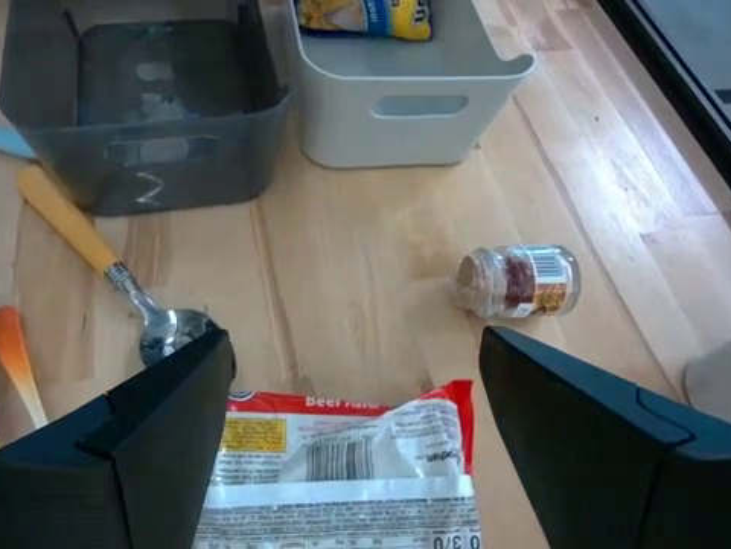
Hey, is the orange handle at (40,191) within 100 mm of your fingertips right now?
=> No.
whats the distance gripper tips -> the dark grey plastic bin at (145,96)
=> Roughly 307 mm.
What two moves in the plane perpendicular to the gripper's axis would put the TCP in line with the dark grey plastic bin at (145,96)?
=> Left: 134 mm / up: 49 mm.
